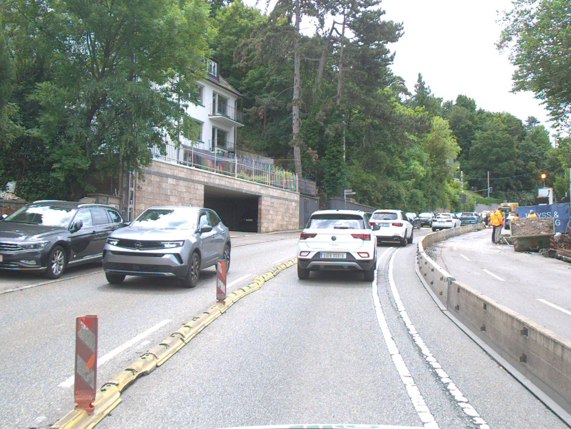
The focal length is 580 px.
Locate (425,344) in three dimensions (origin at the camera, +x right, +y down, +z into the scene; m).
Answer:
(1.70, 1.49, 6.94)

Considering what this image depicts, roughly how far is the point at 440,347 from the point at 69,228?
8503 millimetres

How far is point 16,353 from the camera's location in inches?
237

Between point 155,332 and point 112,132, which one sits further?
point 112,132

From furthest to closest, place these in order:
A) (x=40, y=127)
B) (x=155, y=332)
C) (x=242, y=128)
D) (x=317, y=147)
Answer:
(x=242, y=128) > (x=317, y=147) > (x=40, y=127) > (x=155, y=332)

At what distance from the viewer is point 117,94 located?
19.2 m

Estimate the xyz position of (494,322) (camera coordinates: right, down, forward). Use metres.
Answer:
(2.47, 1.22, 6.74)

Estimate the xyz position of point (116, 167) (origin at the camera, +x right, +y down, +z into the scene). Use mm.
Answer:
(-6542, -1747, 22554)

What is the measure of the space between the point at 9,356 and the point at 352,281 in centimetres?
834

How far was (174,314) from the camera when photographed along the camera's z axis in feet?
28.1

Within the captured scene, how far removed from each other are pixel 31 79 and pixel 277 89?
38081 mm

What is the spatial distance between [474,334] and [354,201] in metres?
43.3

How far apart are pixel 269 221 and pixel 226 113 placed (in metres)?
16.6

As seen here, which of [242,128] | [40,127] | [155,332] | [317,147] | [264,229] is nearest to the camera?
[155,332]

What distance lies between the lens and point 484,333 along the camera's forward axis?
23.5 ft

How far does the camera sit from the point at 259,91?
57773mm

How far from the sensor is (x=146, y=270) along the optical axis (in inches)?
448

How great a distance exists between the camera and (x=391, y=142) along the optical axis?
5232 centimetres

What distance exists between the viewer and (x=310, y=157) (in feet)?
161

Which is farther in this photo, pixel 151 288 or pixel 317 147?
pixel 317 147

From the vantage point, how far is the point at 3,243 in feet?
36.3

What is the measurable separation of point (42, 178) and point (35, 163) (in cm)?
76
